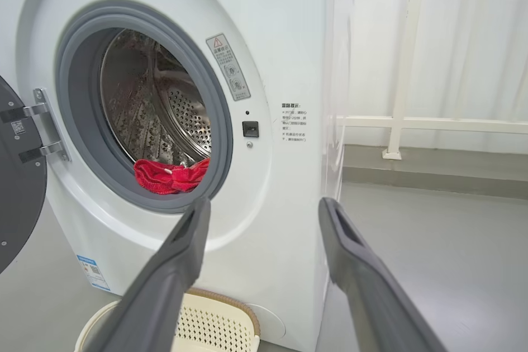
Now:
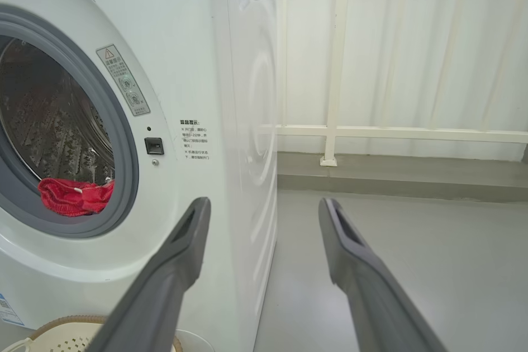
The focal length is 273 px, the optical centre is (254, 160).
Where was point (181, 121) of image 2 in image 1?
[282, 104]
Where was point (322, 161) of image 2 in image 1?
[385, 154]
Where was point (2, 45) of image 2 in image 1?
[111, 38]
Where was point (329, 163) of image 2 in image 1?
[393, 157]
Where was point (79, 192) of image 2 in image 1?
[168, 173]
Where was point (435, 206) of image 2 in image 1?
[512, 206]
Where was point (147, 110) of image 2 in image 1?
[248, 95]
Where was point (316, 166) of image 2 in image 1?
[379, 159]
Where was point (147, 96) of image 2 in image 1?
[250, 82]
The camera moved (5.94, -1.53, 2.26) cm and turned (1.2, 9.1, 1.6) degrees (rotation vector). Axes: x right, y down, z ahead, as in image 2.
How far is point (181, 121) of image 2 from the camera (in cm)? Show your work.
In image 1: (282, 104)
Lens distortion: small
Without the rotation = (282, 104) rotated by (-1.2, -9.1, -1.6) degrees = (237, 110)
Parallax in x = 237 − 181 = 56 px
Pixels from centre = 237 − 254 = -17 px
Depth = (focal length × move right − pixels from centre × move ahead) ÷ parallax = (273 × 5.94 − (-17) × 2.26) ÷ 56 = (1621.62 − (-38.42)) ÷ 56 = 1660.04 ÷ 56 = 29.6 cm
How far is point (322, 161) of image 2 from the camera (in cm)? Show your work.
In image 1: (385, 154)
Lens distortion: small
Without the rotation = (385, 154) rotated by (-1.2, -9.1, -1.6) degrees = (335, 157)
Parallax in x = 335 − 322 = 13 px
Pixels from centre = 335 − 254 = 81 px
Depth = (focal length × move right − pixels from centre × move ahead) ÷ parallax = (273 × 5.94 − 81 × 2.26) ÷ 13 = (1621.62 − 183.06) ÷ 13 = 1438.56 ÷ 13 = 110.7 cm
